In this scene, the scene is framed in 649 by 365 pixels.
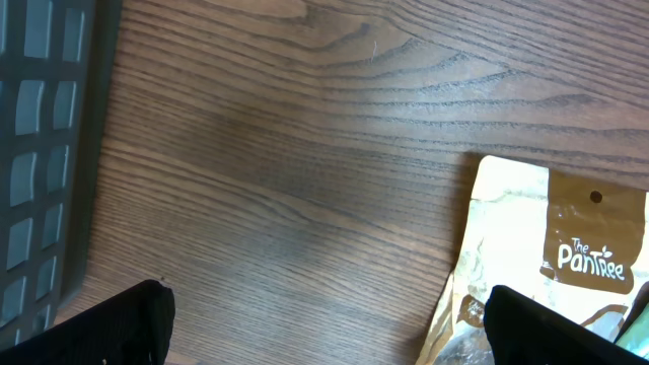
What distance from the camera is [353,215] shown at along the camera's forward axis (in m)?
0.235

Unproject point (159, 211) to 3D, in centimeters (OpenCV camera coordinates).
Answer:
(-12.4, 2.1, 24.3)

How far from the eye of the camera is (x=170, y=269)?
254 millimetres

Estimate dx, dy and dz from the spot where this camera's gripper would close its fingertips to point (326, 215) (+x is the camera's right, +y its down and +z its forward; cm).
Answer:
(0.1, -1.1, 14.1)

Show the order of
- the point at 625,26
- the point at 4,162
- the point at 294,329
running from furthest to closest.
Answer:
1. the point at 294,329
2. the point at 625,26
3. the point at 4,162

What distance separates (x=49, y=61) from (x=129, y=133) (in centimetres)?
7.9

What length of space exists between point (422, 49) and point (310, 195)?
0.120 meters

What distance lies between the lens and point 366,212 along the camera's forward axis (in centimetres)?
23.3

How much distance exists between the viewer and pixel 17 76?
0.142 meters

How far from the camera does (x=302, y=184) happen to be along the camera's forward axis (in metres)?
0.232

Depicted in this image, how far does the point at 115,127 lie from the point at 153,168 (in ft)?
0.127

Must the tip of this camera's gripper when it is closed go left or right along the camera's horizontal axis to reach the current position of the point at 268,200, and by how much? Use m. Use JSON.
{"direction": "left", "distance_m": 0.041}

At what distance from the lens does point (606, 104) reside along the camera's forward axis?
207mm

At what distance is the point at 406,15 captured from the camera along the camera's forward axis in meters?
0.203

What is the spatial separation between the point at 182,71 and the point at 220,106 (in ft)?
0.112

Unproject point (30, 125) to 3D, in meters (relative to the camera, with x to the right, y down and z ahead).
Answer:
(-0.141, -0.028, 0.155)

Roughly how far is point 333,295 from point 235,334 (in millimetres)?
87

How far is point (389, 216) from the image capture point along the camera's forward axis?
0.233 meters

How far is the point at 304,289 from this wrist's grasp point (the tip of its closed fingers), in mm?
163

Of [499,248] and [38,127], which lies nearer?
[38,127]

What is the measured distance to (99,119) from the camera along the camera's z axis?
225 millimetres

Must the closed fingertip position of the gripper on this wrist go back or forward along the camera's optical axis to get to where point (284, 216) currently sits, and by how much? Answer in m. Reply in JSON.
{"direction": "forward", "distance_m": 0.143}

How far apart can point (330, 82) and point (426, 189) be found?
0.318ft

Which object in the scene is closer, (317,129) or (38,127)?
(38,127)

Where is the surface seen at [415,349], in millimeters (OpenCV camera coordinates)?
(70, 130, 257)

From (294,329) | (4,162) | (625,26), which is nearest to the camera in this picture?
(4,162)
